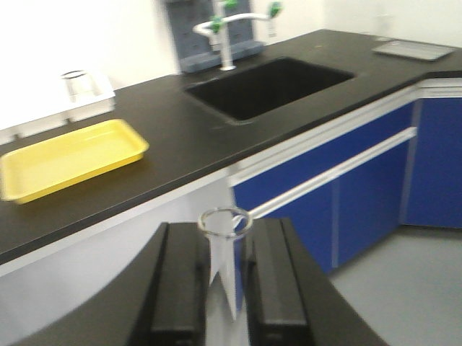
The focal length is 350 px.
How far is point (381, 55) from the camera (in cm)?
135.7
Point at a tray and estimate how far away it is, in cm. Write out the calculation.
Pixel: (419, 50)
Opposite edges: (380, 45), (444, 54)
Apparent size = sqrt((444 - 380)^2 + (54 - 45)^2) = 65 px
Real size ≈ 24.0 cm
Distance = focal length * real size / apparent size = 350 * 24.0 / 65 = 129.2 cm
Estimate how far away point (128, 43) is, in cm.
136.1
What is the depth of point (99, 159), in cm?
92.9
